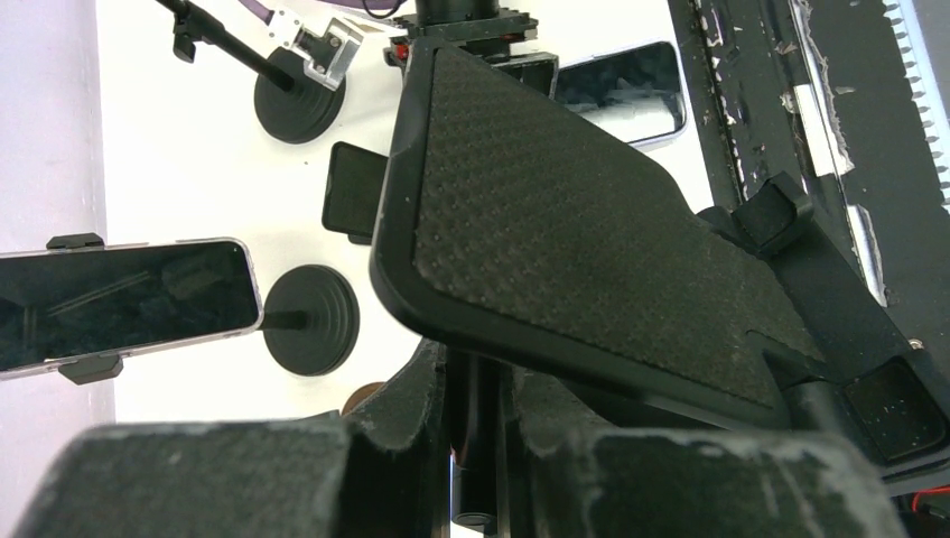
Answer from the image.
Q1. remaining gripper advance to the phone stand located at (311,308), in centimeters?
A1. Still 19.6 cm.

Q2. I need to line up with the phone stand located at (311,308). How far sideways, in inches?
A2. 6.5 in to the left to line up with the phone stand located at (311,308).

